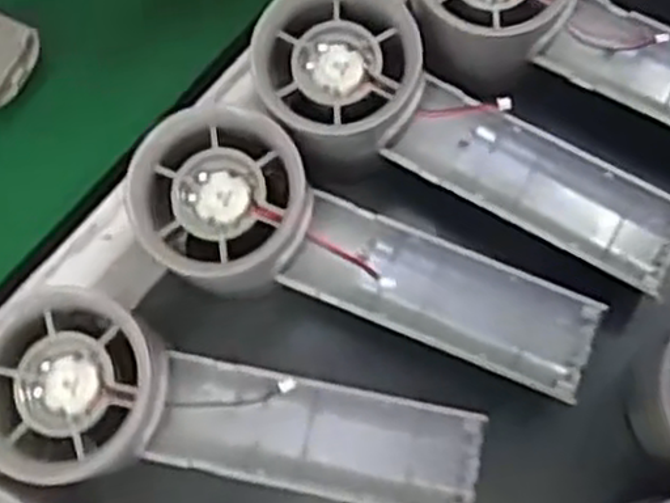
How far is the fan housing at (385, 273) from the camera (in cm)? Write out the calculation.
Opposite edges: (134, 155), (581, 379)
Real size ≈ 16.8 cm
Size in pixels = sqrt((581 - 134)^2 + (379 - 155)^2) = 500 px
Focal length ≈ 920 px
Depth = focal length * real size / size in pixels = 920 * 16.8 / 500 = 30.9 cm
